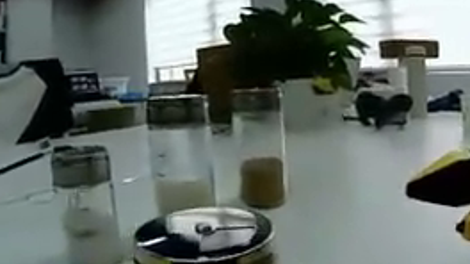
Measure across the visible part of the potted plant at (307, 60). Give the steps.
Real span ≈ 35.8 cm
Opposite edges: (244, 11), (344, 88)
Span in the image = √((344 - 244)² + (88 - 11)²) = 126 px
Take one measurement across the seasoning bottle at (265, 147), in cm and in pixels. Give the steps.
Real span ≈ 4.7 cm
Opposite edges: (239, 150), (283, 146)
Span in the image = √((283 - 239)² + (150 - 146)²) = 44 px
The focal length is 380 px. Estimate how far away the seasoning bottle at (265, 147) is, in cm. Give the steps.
Distance from the camera = focal length · real span / span in the image = 380 · 4.7 / 44 = 40.6 cm
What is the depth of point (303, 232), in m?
0.32
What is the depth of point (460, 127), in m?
0.81
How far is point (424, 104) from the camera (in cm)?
103.0
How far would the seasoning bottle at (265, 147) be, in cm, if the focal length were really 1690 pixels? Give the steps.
Distance from the camera = focal length · real span / span in the image = 1690 · 4.7 / 44 = 180.5 cm
